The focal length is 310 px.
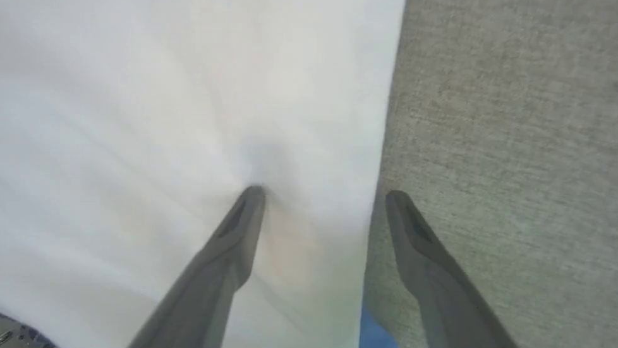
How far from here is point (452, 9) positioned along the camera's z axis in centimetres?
8.6

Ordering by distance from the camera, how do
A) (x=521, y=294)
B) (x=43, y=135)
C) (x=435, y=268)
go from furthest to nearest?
(x=43, y=135)
(x=521, y=294)
(x=435, y=268)

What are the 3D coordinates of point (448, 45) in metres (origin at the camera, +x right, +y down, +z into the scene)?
(0.041, -0.037, 0.089)

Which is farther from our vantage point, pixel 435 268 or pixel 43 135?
pixel 43 135

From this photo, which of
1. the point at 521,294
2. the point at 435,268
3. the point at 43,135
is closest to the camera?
the point at 435,268

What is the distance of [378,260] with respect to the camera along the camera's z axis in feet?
0.35

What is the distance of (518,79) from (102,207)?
0.16 m

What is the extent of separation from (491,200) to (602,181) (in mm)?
29

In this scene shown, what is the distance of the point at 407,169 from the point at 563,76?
4.9cm

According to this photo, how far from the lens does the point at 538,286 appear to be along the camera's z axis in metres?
0.09

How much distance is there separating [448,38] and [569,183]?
0.177 feet

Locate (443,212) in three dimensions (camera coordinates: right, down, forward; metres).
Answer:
(0.043, 0.012, 0.097)

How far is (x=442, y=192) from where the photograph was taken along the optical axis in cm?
9.6

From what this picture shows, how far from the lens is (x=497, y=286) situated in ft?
0.32

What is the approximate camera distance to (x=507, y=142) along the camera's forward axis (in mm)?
89

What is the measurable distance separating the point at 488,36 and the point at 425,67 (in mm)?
18

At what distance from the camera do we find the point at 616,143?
82 mm

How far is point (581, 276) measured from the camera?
90 millimetres

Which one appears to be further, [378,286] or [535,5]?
[378,286]

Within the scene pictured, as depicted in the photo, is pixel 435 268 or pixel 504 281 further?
pixel 504 281

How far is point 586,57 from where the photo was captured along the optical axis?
0.08 meters

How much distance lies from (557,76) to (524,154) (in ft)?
0.07

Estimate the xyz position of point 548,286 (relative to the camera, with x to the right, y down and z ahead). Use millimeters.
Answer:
(73, 35, 93)
